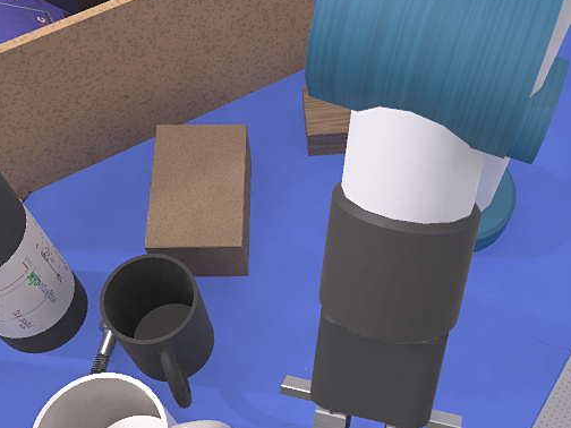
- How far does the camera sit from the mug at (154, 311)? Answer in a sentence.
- That's 62.6 centimetres.
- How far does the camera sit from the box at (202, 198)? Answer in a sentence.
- That's 61.1 centimetres.
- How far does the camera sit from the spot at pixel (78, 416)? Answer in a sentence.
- That's 52.7 centimetres.
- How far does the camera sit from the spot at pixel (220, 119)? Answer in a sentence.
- That's 72.2 centimetres.
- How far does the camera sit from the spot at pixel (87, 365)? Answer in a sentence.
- That's 61.1 centimetres.
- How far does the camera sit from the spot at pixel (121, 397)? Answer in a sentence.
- That's 53.6 centimetres.
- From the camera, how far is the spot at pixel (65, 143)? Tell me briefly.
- 65.9 centimetres from the camera.
